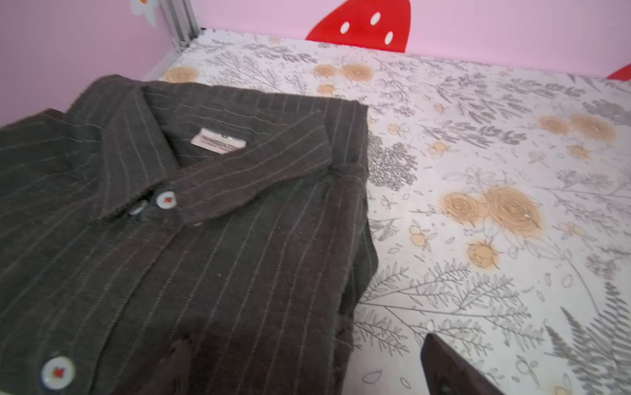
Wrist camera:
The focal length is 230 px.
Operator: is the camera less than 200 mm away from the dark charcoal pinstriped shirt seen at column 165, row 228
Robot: Yes.
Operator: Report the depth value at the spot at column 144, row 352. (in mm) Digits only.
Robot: 97
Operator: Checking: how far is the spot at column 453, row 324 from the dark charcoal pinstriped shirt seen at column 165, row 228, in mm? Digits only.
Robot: 178
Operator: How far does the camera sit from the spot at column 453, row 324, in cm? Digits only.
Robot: 13.9
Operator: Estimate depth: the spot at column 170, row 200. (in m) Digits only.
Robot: 0.136
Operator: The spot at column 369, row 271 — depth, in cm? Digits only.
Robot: 15.0
